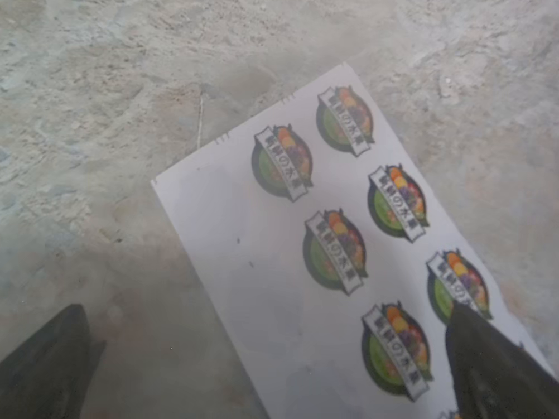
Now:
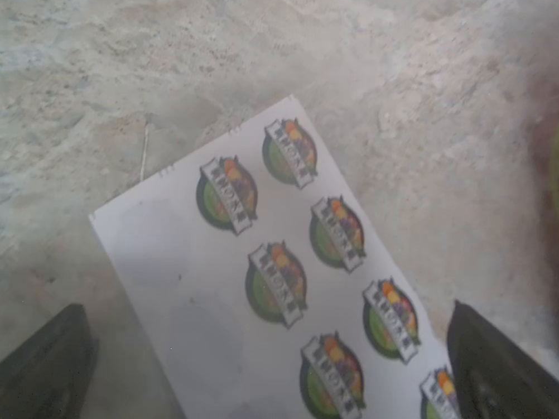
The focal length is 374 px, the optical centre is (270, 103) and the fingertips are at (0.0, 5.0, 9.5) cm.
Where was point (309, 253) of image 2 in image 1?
[368, 222]
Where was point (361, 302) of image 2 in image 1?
[425, 272]
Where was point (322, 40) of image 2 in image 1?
[375, 5]
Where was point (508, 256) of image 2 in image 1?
out of view
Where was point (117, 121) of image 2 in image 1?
[174, 92]
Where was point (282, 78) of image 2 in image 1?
[334, 46]
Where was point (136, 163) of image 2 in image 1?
[193, 131]
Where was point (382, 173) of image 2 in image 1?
[444, 141]
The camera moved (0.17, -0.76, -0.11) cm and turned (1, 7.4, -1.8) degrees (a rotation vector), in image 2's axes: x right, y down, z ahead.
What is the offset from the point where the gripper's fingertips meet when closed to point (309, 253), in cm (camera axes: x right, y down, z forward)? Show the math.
Match in image 1: (368, 222)
Lens distortion: small, but non-square pixels can throw off triangulation
Estimated depth ≈ 11.6 cm
Right of the camera ≈ 1.2 cm
Down from the camera ≈ 4.4 cm
Offset = (right, down, depth) - fingertips = (1.2, 4.4, 11.6) - (0.0, 5.0, 9.5) = (1.2, -0.6, 2.1) cm
Between the fingers? no
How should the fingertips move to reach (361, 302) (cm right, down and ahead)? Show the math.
Match in image 1: (425, 272)
Lens distortion: small, but non-square pixels can throw off triangulation
Estimated depth ≈ 11.6 cm
Right of the camera ≈ 2.8 cm
Down from the camera ≈ 5.8 cm
Offset = (right, down, depth) - fingertips = (2.8, 5.8, 11.6) - (0.0, 5.0, 9.5) = (2.8, 0.8, 2.1) cm
Between the fingers? no
